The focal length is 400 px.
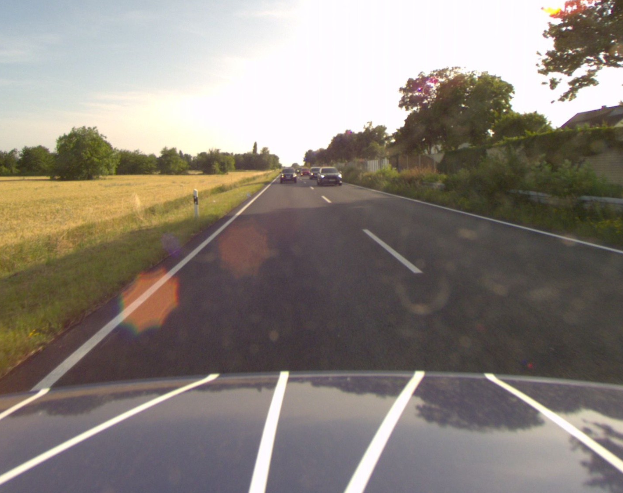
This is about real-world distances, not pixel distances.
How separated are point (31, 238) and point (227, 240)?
6629 millimetres

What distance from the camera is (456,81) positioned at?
48.3 meters

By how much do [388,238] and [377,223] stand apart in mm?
2421

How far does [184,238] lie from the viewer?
9818mm

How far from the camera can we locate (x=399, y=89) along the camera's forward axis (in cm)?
5738

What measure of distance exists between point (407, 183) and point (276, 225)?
13127 millimetres

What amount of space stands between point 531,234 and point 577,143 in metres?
22.6

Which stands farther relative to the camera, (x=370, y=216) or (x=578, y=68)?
(x=578, y=68)

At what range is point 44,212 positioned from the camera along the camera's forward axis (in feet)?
59.1

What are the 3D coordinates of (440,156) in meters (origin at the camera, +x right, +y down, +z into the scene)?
(16.13, -11.46, 50.50)

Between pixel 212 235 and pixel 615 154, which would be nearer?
pixel 212 235

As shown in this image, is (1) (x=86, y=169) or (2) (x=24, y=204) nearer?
(2) (x=24, y=204)

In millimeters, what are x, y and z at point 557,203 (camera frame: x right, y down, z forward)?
(6094, -1141, 10373)

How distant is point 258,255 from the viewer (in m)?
7.88

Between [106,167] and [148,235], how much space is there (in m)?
66.0

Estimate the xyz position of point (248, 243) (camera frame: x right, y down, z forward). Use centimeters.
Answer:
(-148, -11, 915)

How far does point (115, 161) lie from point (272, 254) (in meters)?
73.7

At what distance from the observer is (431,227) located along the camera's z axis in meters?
11.0

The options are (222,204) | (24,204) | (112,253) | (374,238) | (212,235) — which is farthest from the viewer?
(24,204)

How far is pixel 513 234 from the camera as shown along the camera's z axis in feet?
31.8

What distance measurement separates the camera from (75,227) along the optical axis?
13467 mm

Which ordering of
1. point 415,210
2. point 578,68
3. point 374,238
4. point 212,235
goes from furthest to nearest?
point 578,68 → point 415,210 → point 212,235 → point 374,238

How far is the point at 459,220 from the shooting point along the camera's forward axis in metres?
12.0
